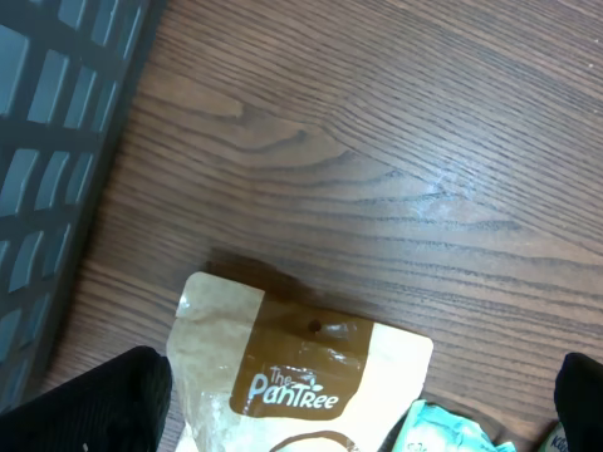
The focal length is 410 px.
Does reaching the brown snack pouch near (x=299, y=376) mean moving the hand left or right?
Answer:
Left
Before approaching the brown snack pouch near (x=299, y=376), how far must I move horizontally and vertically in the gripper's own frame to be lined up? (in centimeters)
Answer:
3.2 centimeters left, 10.3 centimeters down
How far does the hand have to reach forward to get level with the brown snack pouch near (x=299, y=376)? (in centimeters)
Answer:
Approx. 9.7 centimeters
